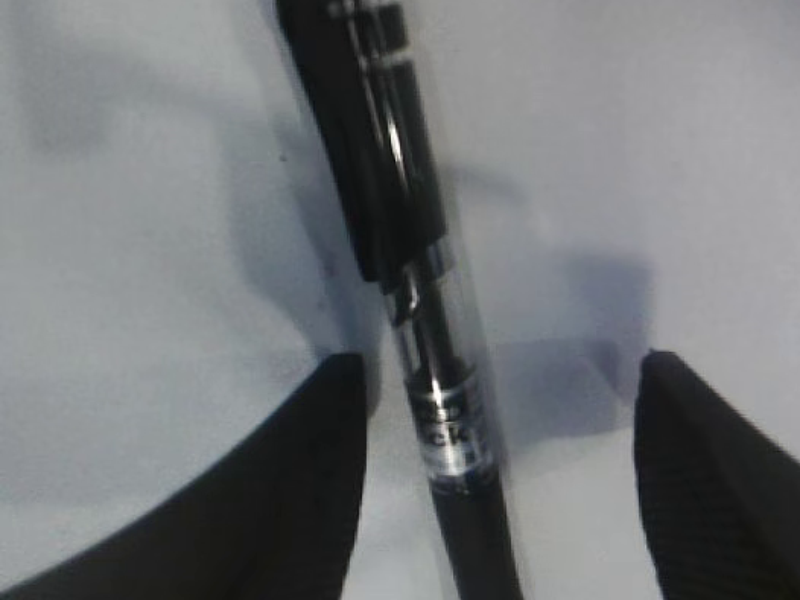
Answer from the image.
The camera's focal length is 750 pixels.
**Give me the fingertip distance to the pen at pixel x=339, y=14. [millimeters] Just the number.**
66

